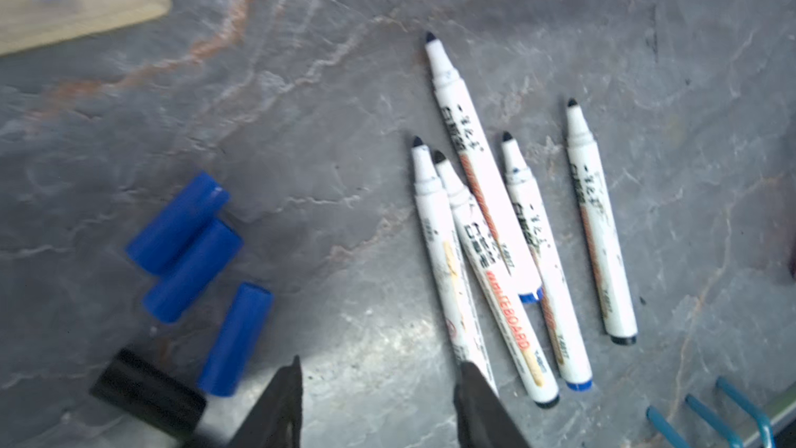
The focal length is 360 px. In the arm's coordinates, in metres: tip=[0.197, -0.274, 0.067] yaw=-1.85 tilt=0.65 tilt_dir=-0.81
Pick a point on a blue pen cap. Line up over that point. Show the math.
Blue pen cap: at (160, 243)
Going straight down, the gripper lands at: (318, 330)
Error right in the picture ≈ -0.056 m
Error up in the picture ≈ 0.035 m
Picture right, in the arm's axes = (cos(yaw), sin(yaw)) = (cos(-1.85), sin(-1.85)) = (-0.276, -0.961)
Picture up, in the arm's axes = (-sin(yaw), cos(yaw)) = (0.961, -0.276)
Move = error right * picture right + error up * picture up = -0.056 * (-0.276, -0.961) + 0.035 * (0.961, -0.276) = (0.049, 0.044) m
New position = tip + move = (0.197, -0.274) + (0.049, 0.044) = (0.246, -0.230) m
Distance to move = sqrt(0.049^2 + 0.044^2) = 0.066 m
Lined up before the move (within 0.02 m)? 0.066 >= 0.02, so no
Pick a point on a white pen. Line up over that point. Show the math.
White pen: at (583, 152)
Going straight down, the gripper lands at: (318, 330)
Error right in the picture ≈ 0.134 m
Error up in the picture ≈ 0.072 m
Picture right, in the arm's axes = (cos(yaw), sin(yaw)) = (cos(-1.85), sin(-1.85)) = (-0.276, -0.961)
Picture up, in the arm's axes = (-sin(yaw), cos(yaw)) = (0.961, -0.276)
Move = error right * picture right + error up * picture up = 0.134 * (-0.276, -0.961) + 0.072 * (0.961, -0.276) = (0.032, -0.149) m
New position = tip + move = (0.197, -0.274) + (0.032, -0.149) = (0.229, -0.423) m
Distance to move = sqrt(0.032^2 + (-0.149)^2) = 0.152 m
Lined up before the move (within 0.02 m)? 0.152 >= 0.02, so no
